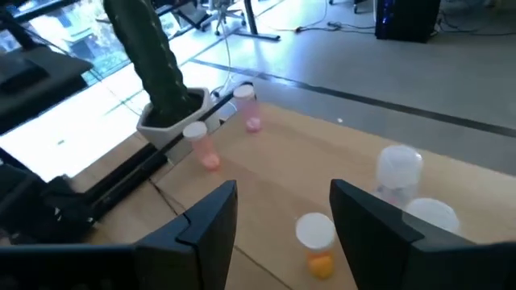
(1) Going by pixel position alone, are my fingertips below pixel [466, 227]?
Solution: No.
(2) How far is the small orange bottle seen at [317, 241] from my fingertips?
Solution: 8.3 cm.
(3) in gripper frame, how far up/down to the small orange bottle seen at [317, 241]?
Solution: Down: 6.5 cm.
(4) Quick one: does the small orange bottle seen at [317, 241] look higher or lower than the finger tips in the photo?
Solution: Lower.
